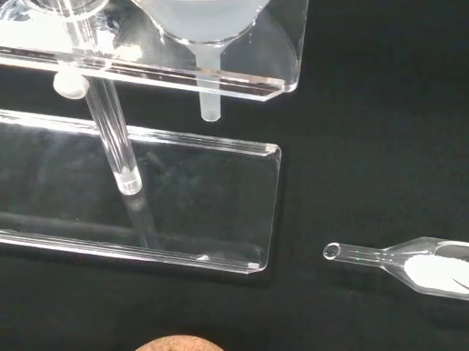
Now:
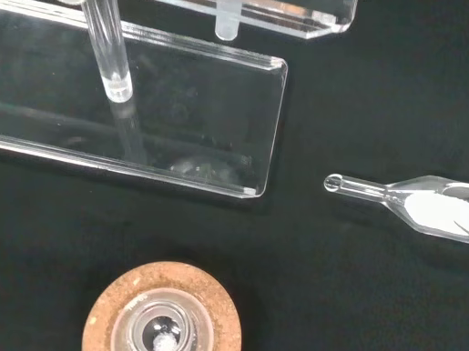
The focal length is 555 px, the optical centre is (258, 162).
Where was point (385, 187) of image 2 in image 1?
[381, 251]
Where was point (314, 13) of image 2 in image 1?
[268, 79]
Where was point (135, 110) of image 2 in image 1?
[145, 202]
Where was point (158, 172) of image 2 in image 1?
[167, 255]
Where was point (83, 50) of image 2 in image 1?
[97, 153]
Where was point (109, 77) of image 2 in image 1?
[120, 171]
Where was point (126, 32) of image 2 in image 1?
[134, 134]
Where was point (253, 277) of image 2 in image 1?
[262, 349]
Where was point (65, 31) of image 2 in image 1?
[81, 139]
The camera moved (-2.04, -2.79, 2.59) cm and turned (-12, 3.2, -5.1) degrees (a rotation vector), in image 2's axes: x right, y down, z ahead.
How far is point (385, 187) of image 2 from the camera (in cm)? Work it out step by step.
In image 1: (381, 251)
Lens distortion: small
Without the rotation = (381, 251) rotated by (12, -3.2, 5.1) degrees = (344, 143)
Parallax in y = 143 - 187 = -44 px
Pixels from centre = 143 - 162 = -19 px
Depth = (focal length * move down - pixels from centre * move ahead) / parallax = (555 * (-2.79) - (-19) * 2.59) / (-44) = (-1548.45 - (-49.21)) / (-44) = -1499.24 / (-44) = 34.1 cm
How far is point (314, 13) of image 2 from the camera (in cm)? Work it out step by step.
In image 1: (268, 79)
Lens distortion: small
Without the rotation = (268, 79) rotated by (12, -3.2, 5.1) degrees = (250, -46)
Parallax in x = 250 - 314 = -64 px
Pixels from centre = 250 - 258 = -8 px
Depth = (focal length * move right - pixels from centre * move ahead) / parallax = (555 * (-2.04) - (-8) * 2.59) / (-64) = (-1132.2 - (-20.72)) / (-64) = -1111.48 / (-64) = 17.4 cm
